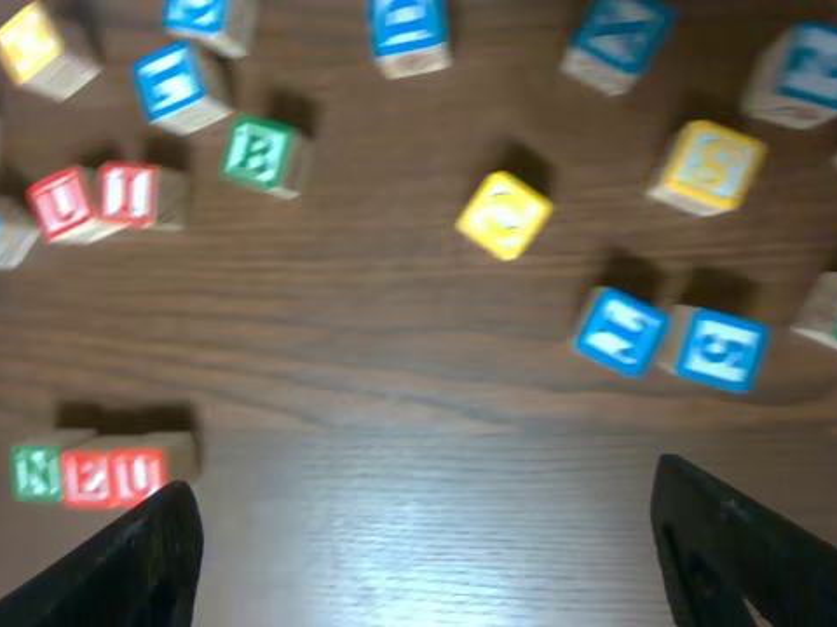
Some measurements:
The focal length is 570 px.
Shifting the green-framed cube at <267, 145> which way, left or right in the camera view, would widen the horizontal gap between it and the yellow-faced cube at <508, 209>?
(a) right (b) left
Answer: b
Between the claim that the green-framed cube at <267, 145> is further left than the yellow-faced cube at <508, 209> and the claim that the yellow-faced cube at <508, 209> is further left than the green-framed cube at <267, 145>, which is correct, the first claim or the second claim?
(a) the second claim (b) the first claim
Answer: b
